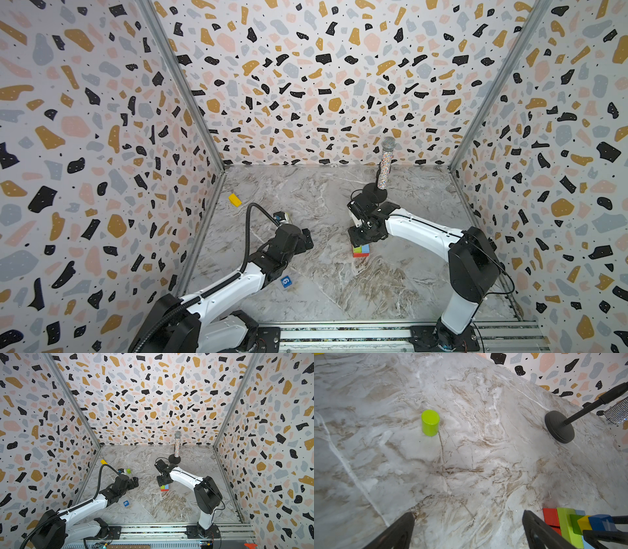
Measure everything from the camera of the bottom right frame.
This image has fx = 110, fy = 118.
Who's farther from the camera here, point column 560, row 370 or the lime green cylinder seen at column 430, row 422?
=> Point column 560, row 370.
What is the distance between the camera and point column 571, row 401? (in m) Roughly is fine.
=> 0.52 m.
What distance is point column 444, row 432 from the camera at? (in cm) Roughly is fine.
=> 23 cm.
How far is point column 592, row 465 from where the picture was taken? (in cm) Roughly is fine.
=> 37 cm.
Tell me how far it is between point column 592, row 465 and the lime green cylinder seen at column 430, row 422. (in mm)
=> 526 mm.
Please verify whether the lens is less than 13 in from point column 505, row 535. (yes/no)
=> Yes.
